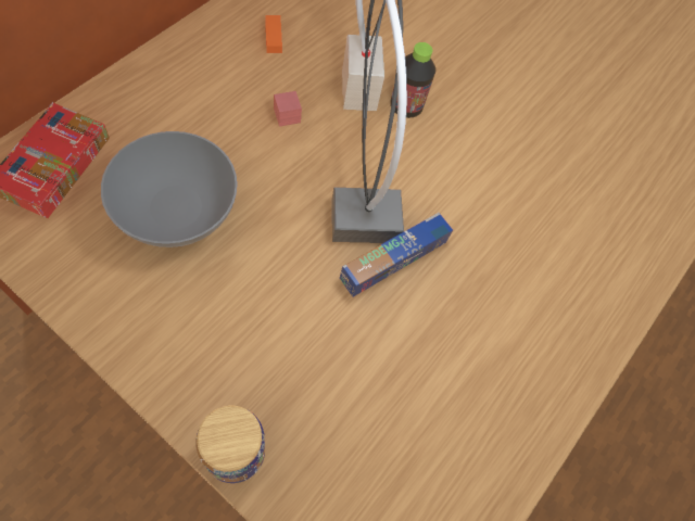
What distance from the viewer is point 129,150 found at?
0.914 meters

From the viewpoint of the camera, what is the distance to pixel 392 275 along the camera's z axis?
3.076 ft

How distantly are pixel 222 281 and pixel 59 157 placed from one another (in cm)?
31.2

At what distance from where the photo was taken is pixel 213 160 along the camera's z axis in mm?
945

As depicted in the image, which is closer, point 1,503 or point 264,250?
point 264,250

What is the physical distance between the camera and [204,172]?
3.143ft

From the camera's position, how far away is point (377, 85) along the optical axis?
3.323 ft

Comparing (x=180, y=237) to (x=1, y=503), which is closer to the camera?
(x=180, y=237)

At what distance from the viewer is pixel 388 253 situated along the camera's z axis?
903mm

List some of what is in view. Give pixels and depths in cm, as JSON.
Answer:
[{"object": "box", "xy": [50, 159], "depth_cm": 91.6}, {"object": "block", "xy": [287, 109], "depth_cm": 100.6}, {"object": "bowl", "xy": [168, 189], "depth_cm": 95.5}]

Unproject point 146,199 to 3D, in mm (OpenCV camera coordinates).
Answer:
(-311, -95, 941)

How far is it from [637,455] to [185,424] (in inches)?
51.21

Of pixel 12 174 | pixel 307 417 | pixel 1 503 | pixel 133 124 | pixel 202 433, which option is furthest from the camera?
pixel 1 503

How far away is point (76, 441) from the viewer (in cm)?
146.8

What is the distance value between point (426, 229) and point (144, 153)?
447mm

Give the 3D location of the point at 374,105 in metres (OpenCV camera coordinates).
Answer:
(0.046, -0.269, 1.059)

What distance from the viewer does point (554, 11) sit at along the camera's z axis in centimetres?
123.8

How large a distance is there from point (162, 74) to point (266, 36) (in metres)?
0.198
